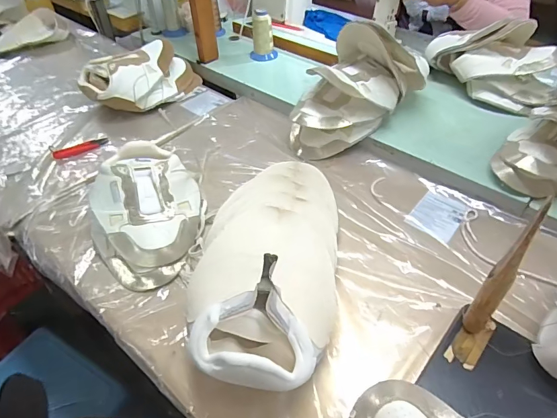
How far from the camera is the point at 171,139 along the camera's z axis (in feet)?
2.627

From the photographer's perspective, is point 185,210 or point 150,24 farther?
point 150,24

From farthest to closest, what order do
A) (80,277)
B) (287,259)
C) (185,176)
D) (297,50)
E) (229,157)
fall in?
(297,50) > (229,157) > (185,176) > (80,277) > (287,259)

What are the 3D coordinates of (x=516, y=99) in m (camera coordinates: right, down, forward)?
(0.475, -0.219, 0.768)

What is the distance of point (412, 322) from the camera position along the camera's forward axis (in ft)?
1.640

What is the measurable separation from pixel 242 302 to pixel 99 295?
248 mm

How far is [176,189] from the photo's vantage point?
617 mm

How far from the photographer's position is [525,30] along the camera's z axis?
2.528 feet

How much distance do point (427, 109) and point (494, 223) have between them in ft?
1.096

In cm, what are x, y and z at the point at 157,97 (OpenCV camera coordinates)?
(-26.4, -24.4, 86.4)

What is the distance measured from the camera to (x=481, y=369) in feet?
1.422

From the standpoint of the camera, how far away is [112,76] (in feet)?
2.652

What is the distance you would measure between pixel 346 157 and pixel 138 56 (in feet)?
1.717

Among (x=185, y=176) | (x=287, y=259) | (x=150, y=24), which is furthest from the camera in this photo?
(x=150, y=24)

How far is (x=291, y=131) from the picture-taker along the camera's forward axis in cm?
79.1

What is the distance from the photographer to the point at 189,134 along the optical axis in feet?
2.678

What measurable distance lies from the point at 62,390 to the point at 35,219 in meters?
0.329

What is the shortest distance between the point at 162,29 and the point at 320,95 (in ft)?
2.007

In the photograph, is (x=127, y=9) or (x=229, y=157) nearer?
(x=229, y=157)

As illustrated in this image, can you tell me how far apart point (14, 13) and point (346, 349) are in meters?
1.395

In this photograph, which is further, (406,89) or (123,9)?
(123,9)

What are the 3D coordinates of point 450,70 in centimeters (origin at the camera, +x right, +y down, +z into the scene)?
(38.3, -30.7, 85.9)

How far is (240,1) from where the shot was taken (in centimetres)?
114.7
